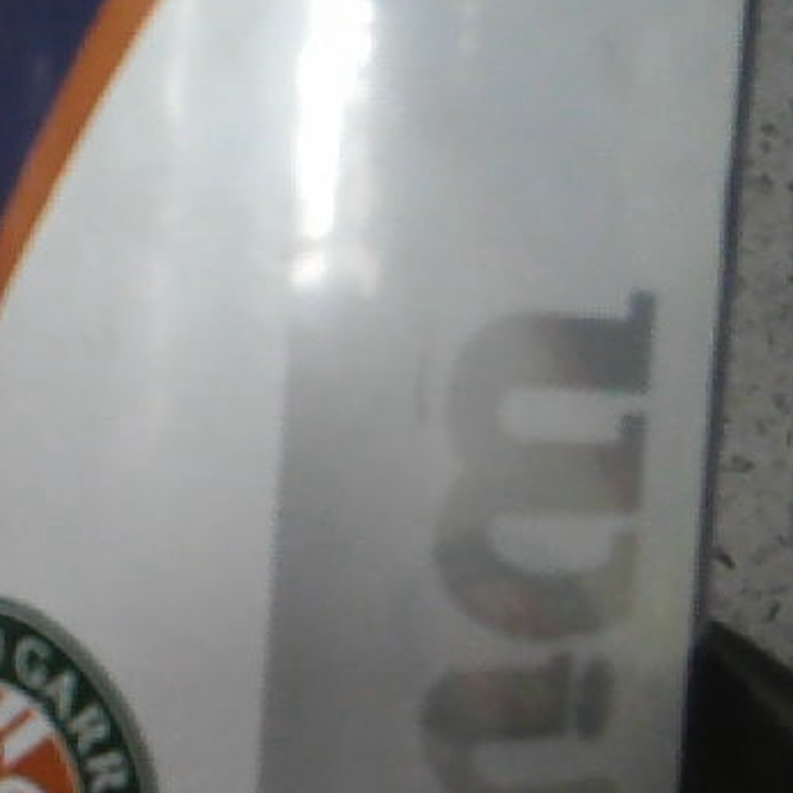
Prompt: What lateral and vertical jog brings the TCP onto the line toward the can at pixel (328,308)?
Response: 0.1 in to the right, then 2.0 in up.

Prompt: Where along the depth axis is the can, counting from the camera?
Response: ~2.8 in.

